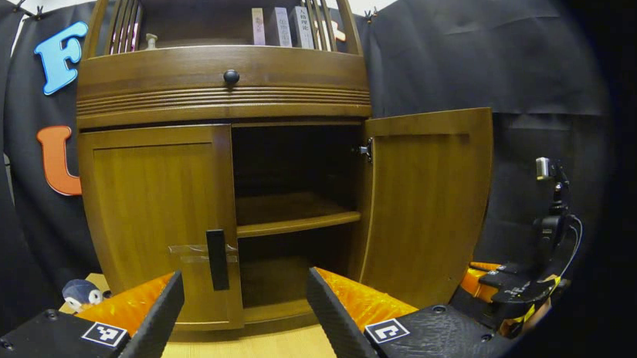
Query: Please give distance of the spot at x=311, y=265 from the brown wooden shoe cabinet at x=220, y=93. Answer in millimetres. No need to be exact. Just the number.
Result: 638
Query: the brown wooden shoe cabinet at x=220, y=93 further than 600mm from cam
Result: No
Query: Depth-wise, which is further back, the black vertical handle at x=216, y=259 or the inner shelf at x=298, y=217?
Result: inner shelf
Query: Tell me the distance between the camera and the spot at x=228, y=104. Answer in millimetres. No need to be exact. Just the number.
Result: 344
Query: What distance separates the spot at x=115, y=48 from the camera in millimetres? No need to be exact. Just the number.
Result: 342
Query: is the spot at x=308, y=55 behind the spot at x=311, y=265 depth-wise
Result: No
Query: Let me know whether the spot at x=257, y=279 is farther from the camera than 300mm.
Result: Yes
